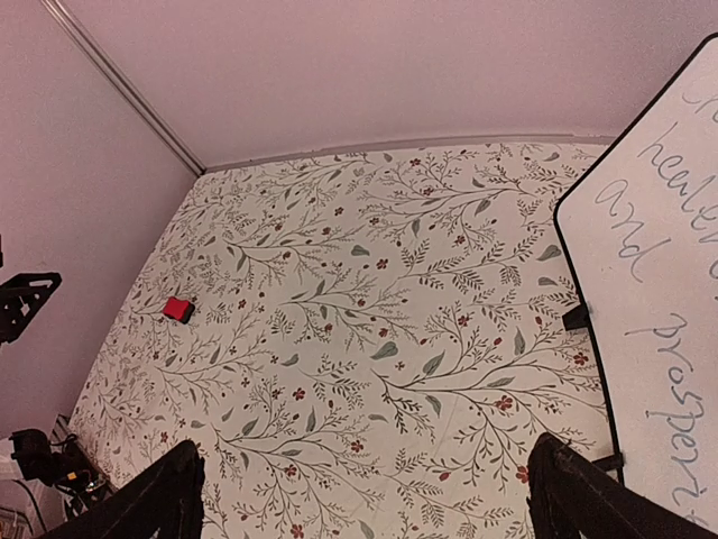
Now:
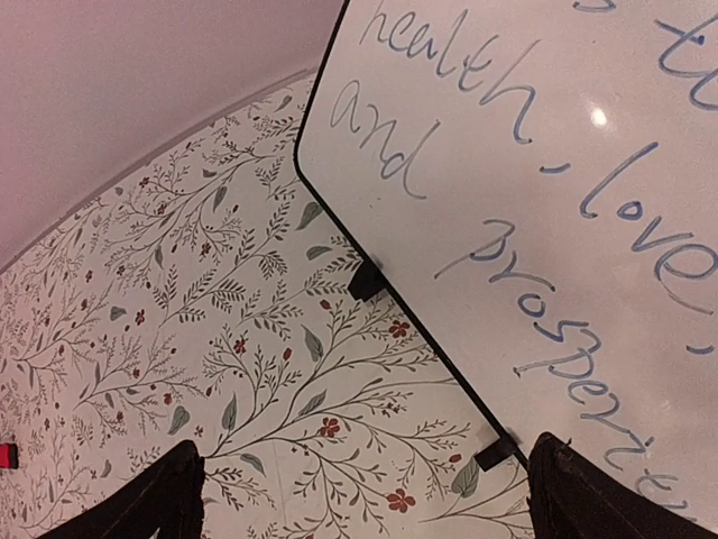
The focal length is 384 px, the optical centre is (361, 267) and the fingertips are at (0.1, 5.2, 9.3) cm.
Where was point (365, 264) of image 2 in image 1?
[581, 306]
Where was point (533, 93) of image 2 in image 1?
out of view
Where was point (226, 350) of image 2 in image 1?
[450, 319]
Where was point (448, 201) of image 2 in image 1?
[654, 291]
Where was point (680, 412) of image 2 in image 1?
out of view
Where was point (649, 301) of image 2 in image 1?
out of view
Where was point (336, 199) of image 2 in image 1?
[577, 252]
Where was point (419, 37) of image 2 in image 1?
[679, 177]
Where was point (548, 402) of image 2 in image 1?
[656, 441]
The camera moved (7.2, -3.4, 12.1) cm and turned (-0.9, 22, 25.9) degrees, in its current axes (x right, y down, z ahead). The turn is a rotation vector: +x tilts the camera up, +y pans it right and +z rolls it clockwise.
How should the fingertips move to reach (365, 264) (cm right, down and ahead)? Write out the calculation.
In image 1: (581, 306)
Lens distortion: too large to triangulate
Estimated depth ≈ 27.4 cm
Right of the camera = (x - centre x) × depth / focal length = (365 - 361) × 27.4 / 384 = 0.3 cm
Down from the camera = (y - centre y) × depth / focal length = (264 - 267) × 27.4 / 384 = -0.2 cm
Offset = (right, down, depth) - fingertips = (0.3, -0.2, 27.4) - (0.1, 5.2, 9.3) = (0.2, -5.4, 18.1) cm
Would the fingertips close on that exact spot? no
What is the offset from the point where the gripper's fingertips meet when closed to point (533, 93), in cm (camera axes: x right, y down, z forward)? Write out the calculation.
In image 1: out of view, so can't triangulate
Estimated depth ≈ 16.0 cm
Right of the camera ≈ 8.4 cm
Down from the camera ≈ -8.4 cm
Offset = (right, down, depth) - fingertips = (8.4, -8.4, 16.0) - (0.1, 5.2, 9.3) = (8.3, -13.6, 6.7) cm
Would the fingertips close on that exact spot? no
